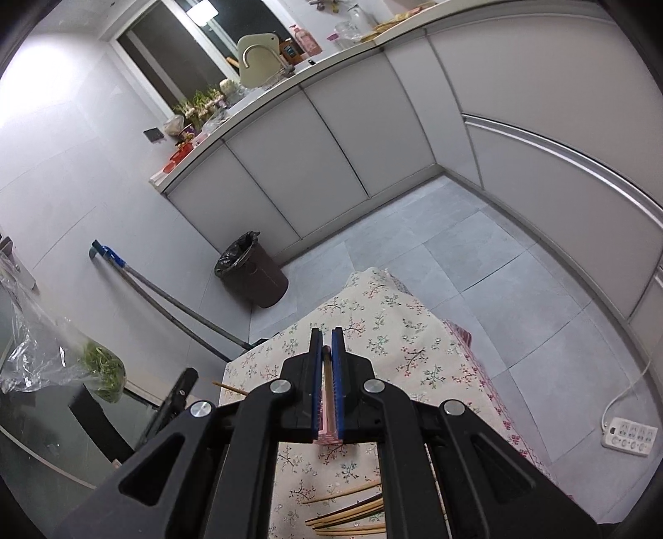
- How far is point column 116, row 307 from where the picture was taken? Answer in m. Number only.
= 0.577
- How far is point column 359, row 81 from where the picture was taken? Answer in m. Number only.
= 0.856
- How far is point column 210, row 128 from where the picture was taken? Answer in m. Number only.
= 1.181
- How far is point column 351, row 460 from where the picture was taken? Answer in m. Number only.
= 0.344
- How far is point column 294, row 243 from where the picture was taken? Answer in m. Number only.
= 1.323
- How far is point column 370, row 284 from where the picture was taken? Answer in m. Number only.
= 0.588
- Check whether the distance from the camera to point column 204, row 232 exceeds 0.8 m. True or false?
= true
